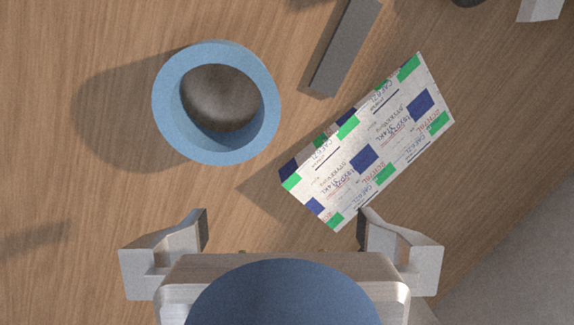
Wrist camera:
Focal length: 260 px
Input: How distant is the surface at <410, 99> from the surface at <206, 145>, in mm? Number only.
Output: 224
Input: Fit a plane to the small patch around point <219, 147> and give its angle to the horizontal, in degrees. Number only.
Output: 90
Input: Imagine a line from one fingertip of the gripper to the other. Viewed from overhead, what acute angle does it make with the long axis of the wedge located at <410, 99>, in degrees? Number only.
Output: 41
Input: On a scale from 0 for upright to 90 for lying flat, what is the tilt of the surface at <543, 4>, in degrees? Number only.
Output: 90
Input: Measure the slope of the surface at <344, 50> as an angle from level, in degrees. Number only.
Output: 0
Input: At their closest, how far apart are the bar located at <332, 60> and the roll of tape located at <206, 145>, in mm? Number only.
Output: 35
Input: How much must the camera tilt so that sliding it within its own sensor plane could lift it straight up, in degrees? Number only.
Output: 60
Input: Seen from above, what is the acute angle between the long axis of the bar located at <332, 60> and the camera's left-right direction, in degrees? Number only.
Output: 65
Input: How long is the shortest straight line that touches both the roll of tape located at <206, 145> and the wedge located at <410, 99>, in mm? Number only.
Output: 52
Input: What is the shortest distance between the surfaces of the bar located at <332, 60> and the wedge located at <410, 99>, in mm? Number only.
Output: 26
